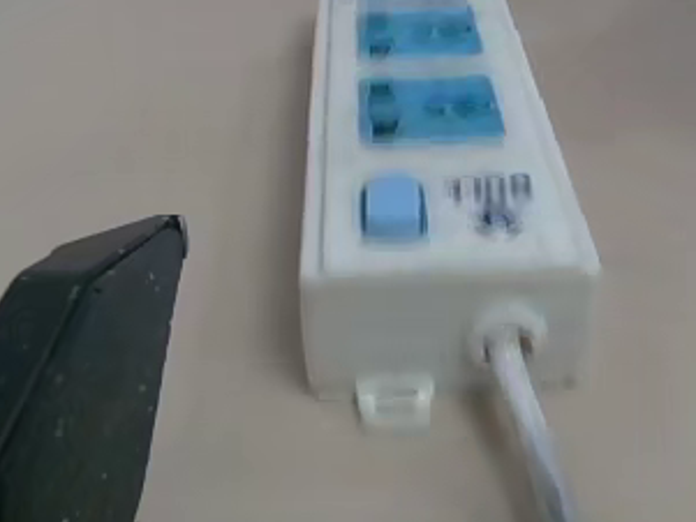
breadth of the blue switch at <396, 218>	1.2 centimeters
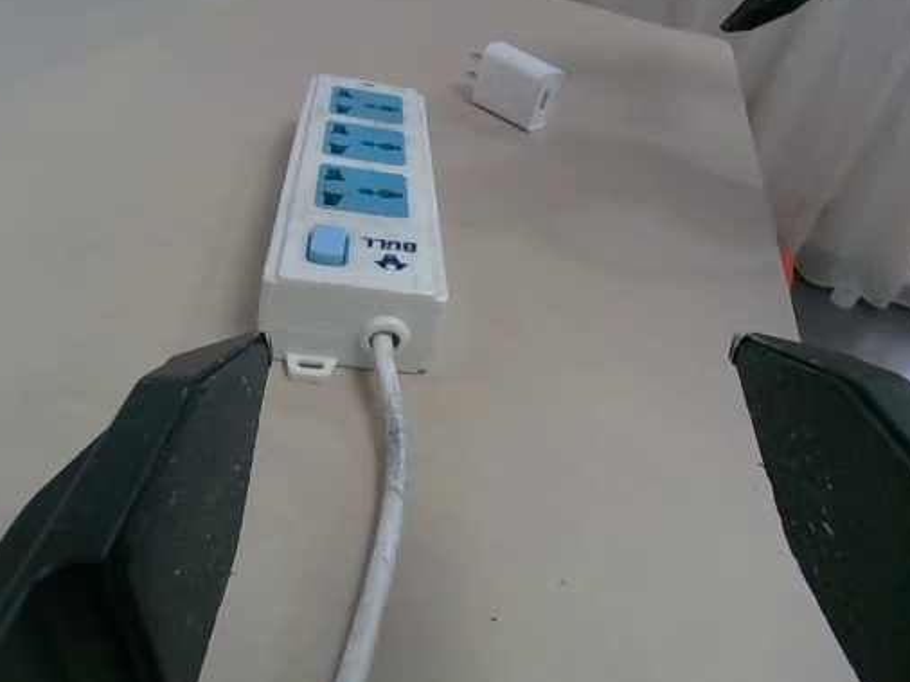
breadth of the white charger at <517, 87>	4.9 centimeters
